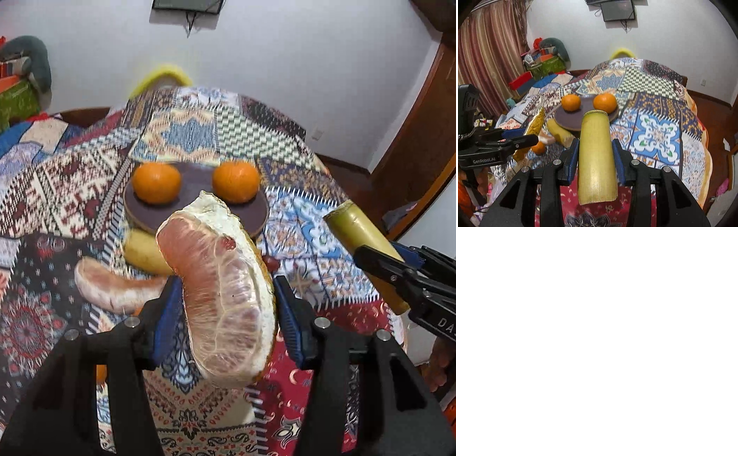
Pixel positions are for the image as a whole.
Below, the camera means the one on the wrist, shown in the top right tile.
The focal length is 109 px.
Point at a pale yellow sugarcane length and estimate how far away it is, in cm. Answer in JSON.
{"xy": [596, 157], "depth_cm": 9.1}
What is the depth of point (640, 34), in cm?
94.4
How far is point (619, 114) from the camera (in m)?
0.294
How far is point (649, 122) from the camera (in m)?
0.253
